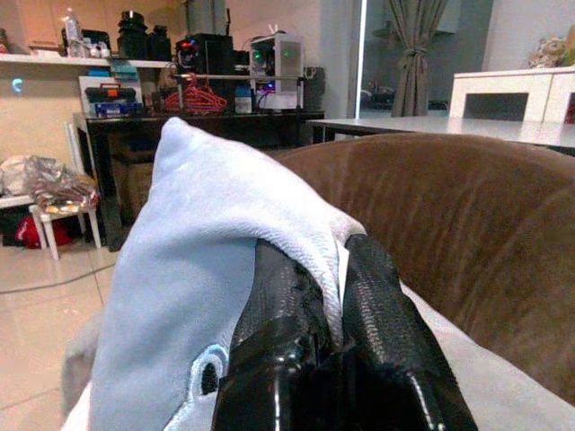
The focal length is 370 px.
Give me the depth of the blue fabric at (x=189, y=269). Measure in cm.
Answer:
10.3
What's the distance to the spot at (x=486, y=316) from the camera position in cm?
Answer:
49.8
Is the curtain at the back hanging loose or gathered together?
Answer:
Gathered together
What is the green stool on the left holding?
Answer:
The stool is white, not green; it holds plastic bags.
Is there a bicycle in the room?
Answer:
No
